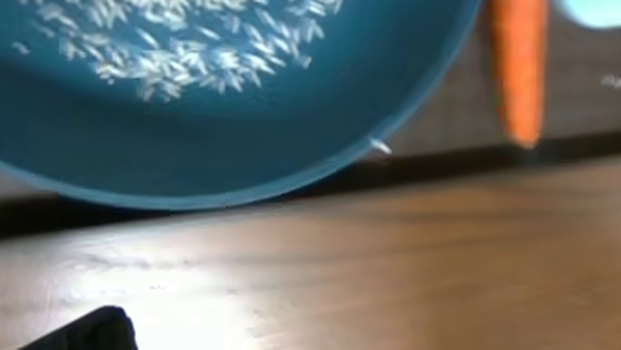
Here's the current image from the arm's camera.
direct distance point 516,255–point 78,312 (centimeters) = 20
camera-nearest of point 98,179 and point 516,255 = point 98,179
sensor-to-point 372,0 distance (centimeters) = 22
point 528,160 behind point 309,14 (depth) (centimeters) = 6
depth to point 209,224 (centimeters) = 23
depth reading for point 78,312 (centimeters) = 23
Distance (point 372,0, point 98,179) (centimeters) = 12
